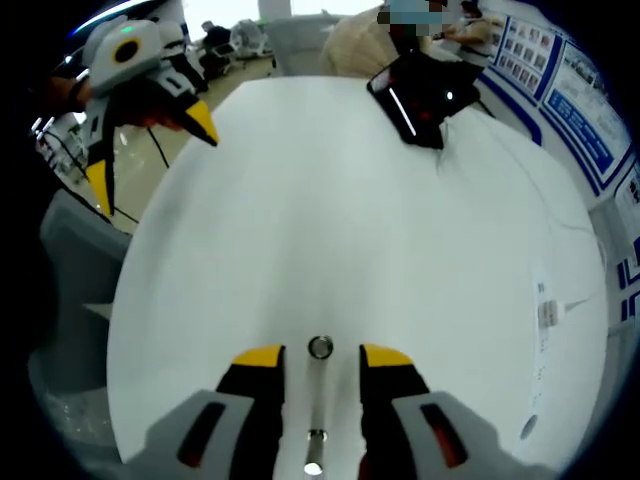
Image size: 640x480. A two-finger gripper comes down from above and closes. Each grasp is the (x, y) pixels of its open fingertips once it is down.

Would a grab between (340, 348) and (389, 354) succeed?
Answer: No

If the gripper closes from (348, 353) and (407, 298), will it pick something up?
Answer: No

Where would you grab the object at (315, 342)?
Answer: [[297, 336], [345, 354]]

